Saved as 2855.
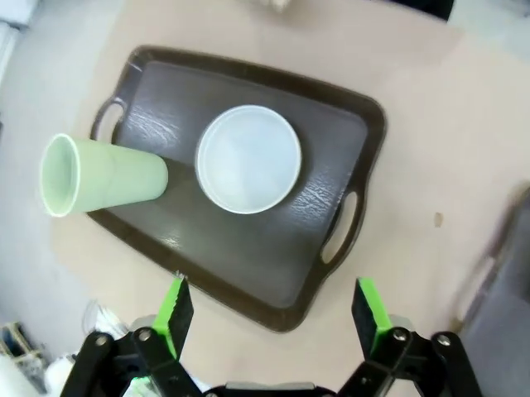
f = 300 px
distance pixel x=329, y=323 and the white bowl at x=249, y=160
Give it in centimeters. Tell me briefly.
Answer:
Straight-line distance, pixel x=329, y=323 to the white bowl at x=249, y=160: 22.0 centimeters.
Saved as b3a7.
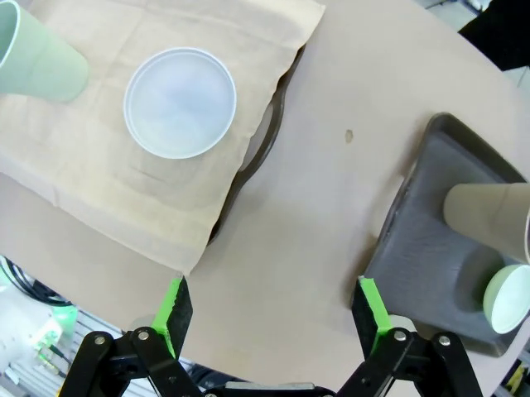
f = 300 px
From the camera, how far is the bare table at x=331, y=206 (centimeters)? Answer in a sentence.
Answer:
As far as I can tell, the bare table at x=331, y=206 is 35.4 centimeters from the camera.
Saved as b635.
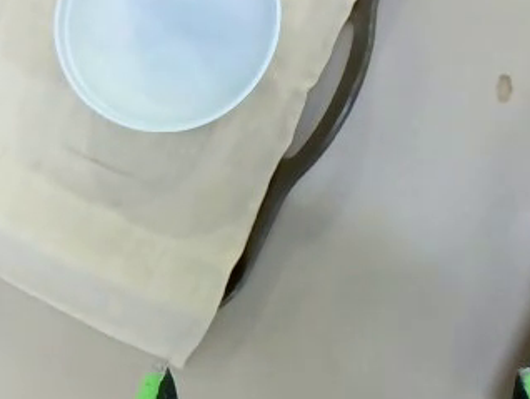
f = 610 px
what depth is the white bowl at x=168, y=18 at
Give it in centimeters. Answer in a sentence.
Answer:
The white bowl at x=168, y=18 sits 32.9 centimeters from the camera.
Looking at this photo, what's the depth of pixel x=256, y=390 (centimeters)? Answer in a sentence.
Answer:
The distance from the camera to pixel x=256, y=390 is 35.8 centimeters.
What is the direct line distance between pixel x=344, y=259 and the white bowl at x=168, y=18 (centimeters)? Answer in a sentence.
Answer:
Pixel x=344, y=259 and the white bowl at x=168, y=18 are 17.1 centimeters apart.
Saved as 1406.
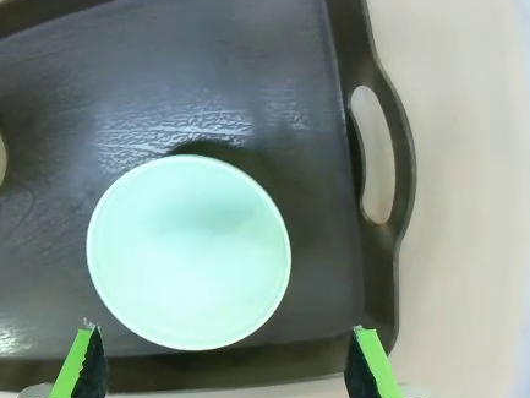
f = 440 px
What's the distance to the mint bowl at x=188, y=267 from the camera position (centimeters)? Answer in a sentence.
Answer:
In this image, the depth of the mint bowl at x=188, y=267 is roughly 28.8 centimeters.
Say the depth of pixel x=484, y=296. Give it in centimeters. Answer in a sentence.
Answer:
Along the camera's viewing axis, pixel x=484, y=296 is 30.6 centimeters out.
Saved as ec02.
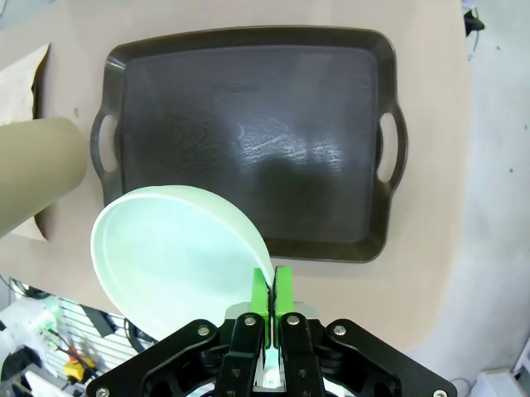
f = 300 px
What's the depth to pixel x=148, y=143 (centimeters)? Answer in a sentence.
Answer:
Seen from the camera, pixel x=148, y=143 lies at a depth of 39.2 centimeters.
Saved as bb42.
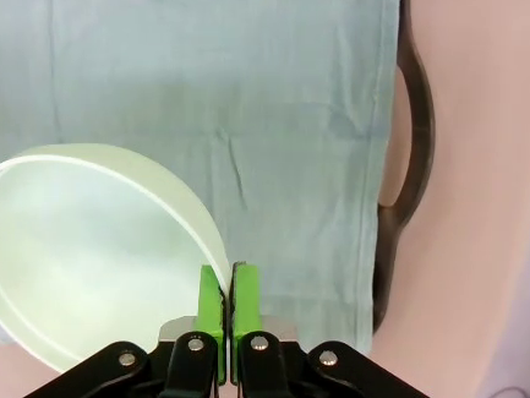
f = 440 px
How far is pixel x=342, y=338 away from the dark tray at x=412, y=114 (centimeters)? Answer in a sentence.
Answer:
In the real scene, pixel x=342, y=338 and the dark tray at x=412, y=114 are separated by 15.3 centimeters, point to point.
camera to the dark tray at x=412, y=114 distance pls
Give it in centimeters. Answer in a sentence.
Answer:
The dark tray at x=412, y=114 is at a depth of 22.6 centimeters.
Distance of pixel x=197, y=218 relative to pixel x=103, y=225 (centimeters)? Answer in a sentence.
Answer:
The straight-line distance between pixel x=103, y=225 and pixel x=197, y=218 is 4.9 centimeters.
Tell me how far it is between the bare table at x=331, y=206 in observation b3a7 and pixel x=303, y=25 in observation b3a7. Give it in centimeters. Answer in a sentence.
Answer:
The 3D distance between the bare table at x=331, y=206 in observation b3a7 and pixel x=303, y=25 in observation b3a7 comes to 21.6 centimeters.
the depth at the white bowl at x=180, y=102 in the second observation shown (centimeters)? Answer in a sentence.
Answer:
The camera is separated from the white bowl at x=180, y=102 in the second observation shown by 31.3 centimeters.
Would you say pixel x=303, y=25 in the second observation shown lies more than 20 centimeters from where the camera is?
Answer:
yep
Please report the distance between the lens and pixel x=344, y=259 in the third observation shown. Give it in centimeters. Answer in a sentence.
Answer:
Looking through the camera, pixel x=344, y=259 in the third observation shown is about 34.9 centimeters away.
